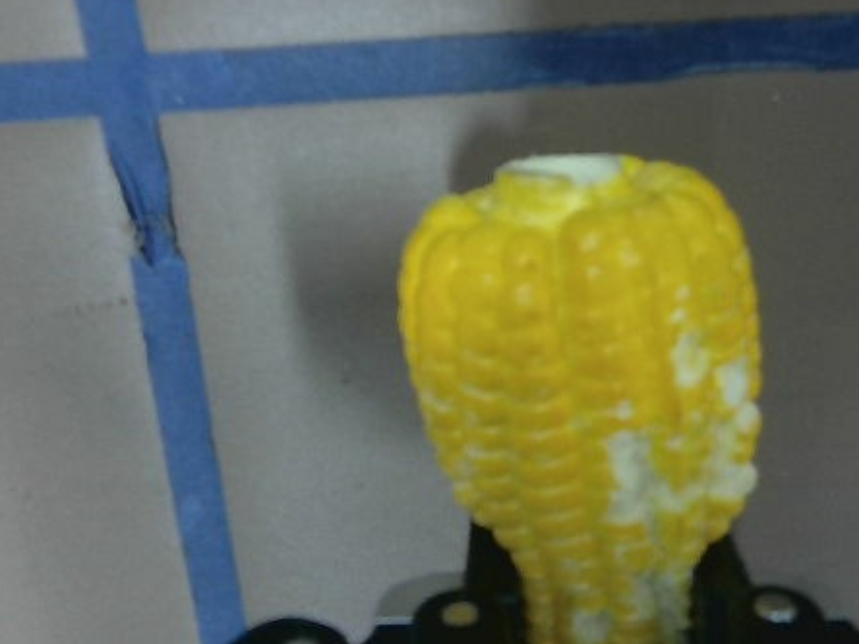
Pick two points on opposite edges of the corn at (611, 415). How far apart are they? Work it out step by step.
True size ~ 4.6 cm
Opposite edges: (422, 415), (759, 415)
Apparent size = 759 - 422 = 337 px
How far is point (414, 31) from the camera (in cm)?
15.3
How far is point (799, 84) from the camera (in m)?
0.159
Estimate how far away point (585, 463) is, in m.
0.113
